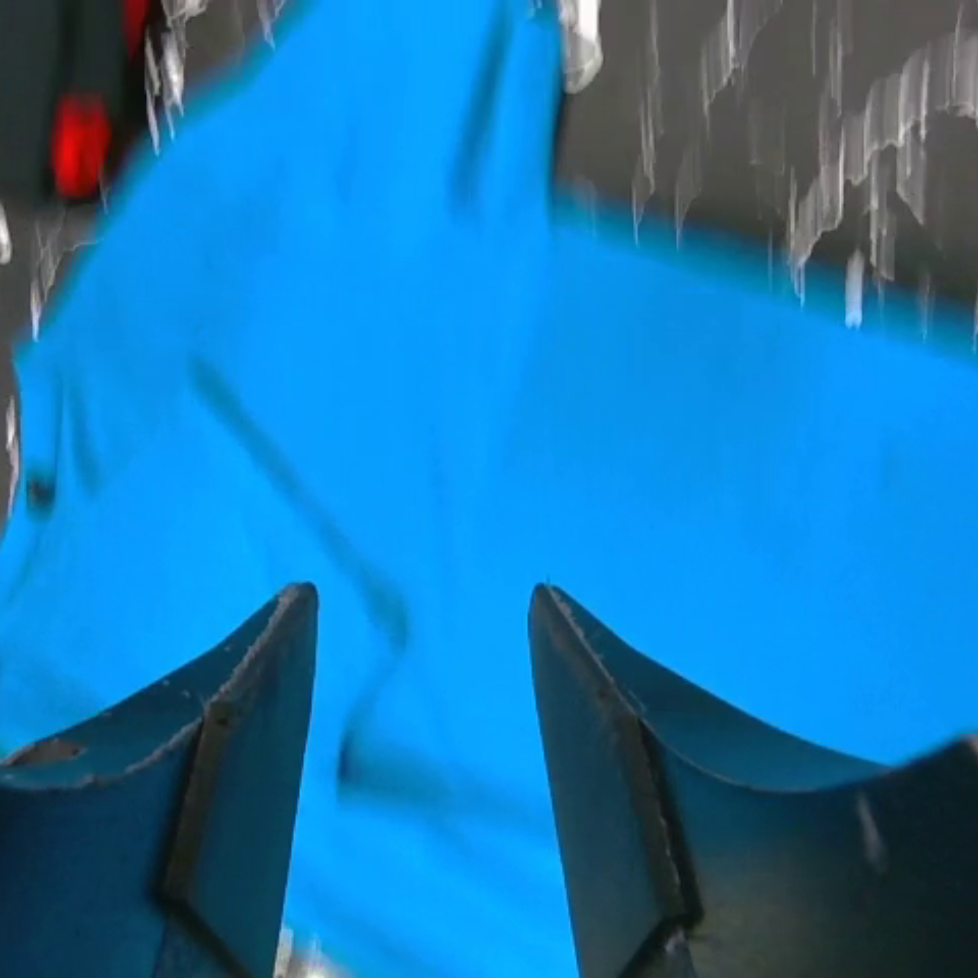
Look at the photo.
fingertip distance (the blue cloth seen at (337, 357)) ... 227 millimeters.
